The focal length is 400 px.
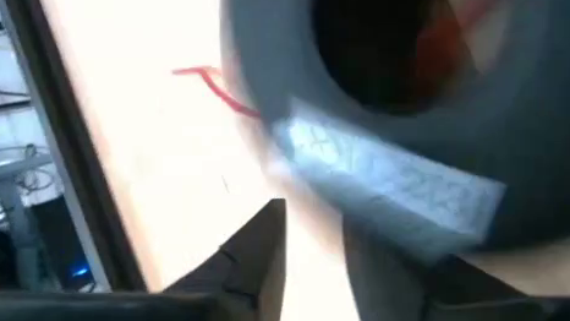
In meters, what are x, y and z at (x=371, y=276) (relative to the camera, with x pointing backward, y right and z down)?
(-0.083, 0.018, 0.024)

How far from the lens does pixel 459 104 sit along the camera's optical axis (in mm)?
66

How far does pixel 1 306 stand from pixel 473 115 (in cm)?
6.6

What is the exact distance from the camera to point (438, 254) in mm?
70

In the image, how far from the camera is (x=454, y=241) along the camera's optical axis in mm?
72

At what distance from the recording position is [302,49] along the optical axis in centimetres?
8.0

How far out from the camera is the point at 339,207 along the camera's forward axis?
0.087m

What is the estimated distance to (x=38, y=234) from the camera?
6.434ft

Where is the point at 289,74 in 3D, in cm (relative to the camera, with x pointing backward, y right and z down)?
(-8.4, 0.1, -1.8)

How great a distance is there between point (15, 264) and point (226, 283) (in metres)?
2.360

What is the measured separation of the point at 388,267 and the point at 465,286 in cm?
1.5

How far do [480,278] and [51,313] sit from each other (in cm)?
5.8

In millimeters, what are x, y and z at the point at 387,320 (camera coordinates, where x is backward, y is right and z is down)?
(-75, 19, 30)

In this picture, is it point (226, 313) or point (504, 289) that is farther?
point (504, 289)

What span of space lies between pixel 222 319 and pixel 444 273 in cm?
4.3

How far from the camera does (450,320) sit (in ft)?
0.174

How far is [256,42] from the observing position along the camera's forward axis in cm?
8.6

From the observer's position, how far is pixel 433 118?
6.9 cm
